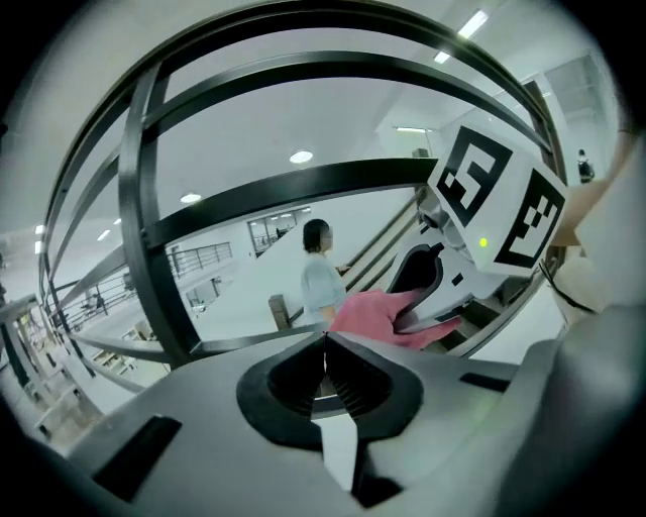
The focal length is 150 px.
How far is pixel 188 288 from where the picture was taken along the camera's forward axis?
161.43 inches

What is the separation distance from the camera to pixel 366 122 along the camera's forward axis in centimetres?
224.7

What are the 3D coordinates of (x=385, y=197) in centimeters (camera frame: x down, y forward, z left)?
(-72.8, 169.4, -70.0)

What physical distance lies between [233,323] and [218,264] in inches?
236.52

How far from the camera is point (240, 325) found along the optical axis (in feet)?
6.031

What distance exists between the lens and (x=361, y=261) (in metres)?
1.781

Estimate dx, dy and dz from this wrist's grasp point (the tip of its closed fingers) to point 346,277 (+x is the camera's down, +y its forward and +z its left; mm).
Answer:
(171, 1692, -234)

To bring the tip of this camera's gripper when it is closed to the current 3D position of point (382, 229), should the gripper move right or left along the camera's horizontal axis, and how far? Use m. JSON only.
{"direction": "right", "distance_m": 0.646}

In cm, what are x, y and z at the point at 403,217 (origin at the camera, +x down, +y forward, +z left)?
(-49.9, 172.9, -93.9)

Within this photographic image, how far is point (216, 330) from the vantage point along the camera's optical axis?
182.9 centimetres

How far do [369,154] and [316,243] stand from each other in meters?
3.207

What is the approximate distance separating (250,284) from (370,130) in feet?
11.419

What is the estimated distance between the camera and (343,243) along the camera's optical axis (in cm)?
175.3

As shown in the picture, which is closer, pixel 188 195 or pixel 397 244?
pixel 397 244

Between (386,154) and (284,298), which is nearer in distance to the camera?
(284,298)

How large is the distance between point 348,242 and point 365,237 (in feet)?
0.697

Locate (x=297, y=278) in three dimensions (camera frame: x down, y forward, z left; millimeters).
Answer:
(236, 1787, 344)

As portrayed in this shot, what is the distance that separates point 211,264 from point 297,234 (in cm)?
648.9

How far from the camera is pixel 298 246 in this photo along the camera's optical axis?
1.736m

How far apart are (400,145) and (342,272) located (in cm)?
293.1

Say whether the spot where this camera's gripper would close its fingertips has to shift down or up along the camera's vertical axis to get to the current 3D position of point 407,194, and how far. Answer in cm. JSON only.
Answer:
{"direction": "up", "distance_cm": 85.1}

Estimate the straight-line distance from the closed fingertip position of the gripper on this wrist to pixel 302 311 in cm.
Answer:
186.4

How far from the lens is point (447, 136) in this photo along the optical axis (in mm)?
2451

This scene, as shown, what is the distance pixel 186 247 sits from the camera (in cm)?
467.5

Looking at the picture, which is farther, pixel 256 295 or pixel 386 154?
pixel 386 154
